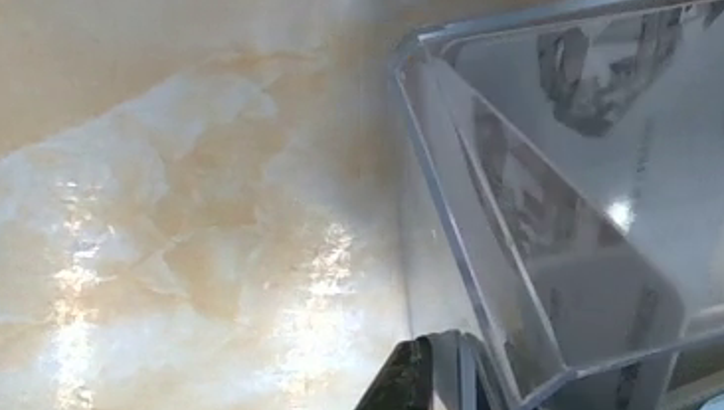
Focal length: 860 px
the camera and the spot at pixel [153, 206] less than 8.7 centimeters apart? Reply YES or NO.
NO.

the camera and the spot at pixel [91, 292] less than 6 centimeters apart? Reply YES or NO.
NO.

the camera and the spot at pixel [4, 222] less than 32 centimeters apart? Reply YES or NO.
YES.

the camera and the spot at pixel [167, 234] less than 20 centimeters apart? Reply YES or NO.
YES.

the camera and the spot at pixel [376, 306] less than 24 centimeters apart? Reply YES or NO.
YES.

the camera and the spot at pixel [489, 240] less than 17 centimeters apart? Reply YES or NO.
YES.

